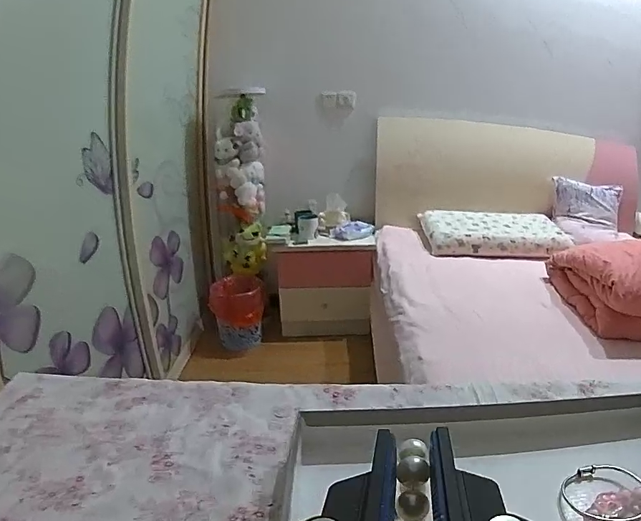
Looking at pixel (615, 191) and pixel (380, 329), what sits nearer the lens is pixel (380, 329).
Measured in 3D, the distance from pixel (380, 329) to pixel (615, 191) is one hundred fifty-four centimetres.
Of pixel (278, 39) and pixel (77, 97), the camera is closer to pixel (77, 97).
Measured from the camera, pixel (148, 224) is one hundred sixty-one centimetres away.
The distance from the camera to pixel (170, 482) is thirty centimetres.
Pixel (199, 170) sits two hundred thirteen centimetres from the camera.
